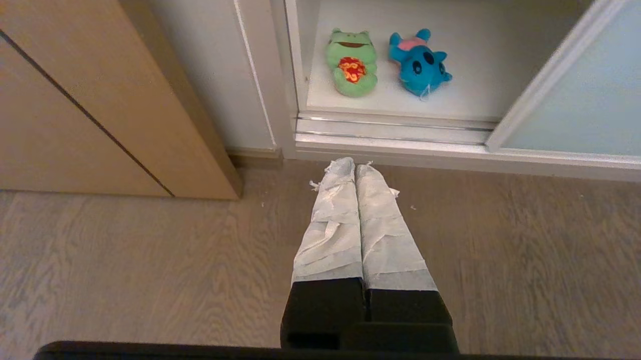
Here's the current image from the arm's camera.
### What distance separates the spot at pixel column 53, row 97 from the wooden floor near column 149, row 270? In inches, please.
15.9in.

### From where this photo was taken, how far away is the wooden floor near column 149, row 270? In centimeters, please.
70.3cm.

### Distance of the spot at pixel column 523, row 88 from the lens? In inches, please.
31.9in.

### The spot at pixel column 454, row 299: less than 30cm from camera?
No.

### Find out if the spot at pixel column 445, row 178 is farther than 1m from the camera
No.

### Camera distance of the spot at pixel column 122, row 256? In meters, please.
0.717m.

